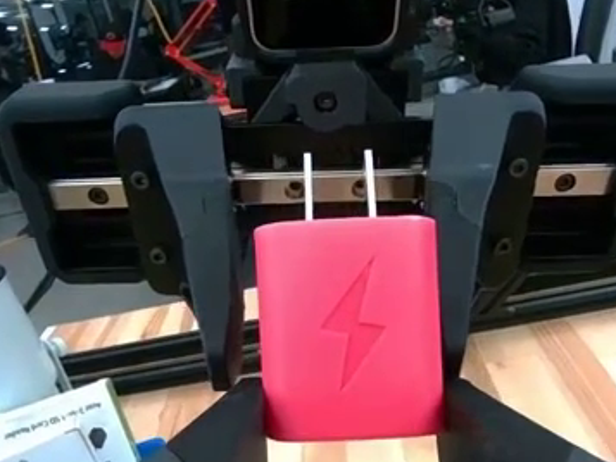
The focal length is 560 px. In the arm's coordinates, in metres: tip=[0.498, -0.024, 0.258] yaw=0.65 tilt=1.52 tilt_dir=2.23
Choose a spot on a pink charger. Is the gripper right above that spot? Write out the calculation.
Pink charger: at (347, 268)
Going straight down, the gripper lands at: (358, 404)
Offset right in the picture ≈ 0.003 m
Offset up in the picture ≈ -0.001 m
Picture right, in the arm's axes = (cos(yaw), sin(yaw)) = (cos(0.65), sin(0.65)) = (0.796, 0.605)
Picture up, in the arm's axes = (-sin(yaw), cos(yaw)) = (-0.605, 0.796)
Move = offset right * picture right + offset up * picture up = 0.003 * (0.796, 0.605) + (-0.001) * (-0.605, 0.796) = (0.003, 0.001) m
Target = tip + move = (0.498, -0.024) + (0.003, 0.001) = (0.501, -0.023) m
Distance to move = sqrt(0.003^2 + 0.001^2) = 0.003 m
Lined up (within 0.02 m)? 0.003 < 0.02, so yes
